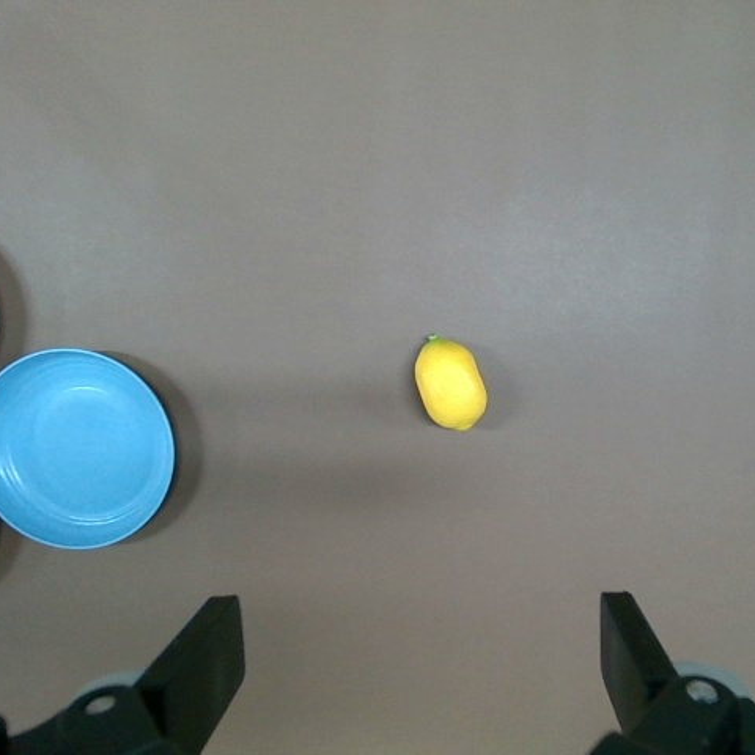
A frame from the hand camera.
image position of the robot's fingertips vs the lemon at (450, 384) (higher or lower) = lower
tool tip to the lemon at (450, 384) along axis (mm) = 380
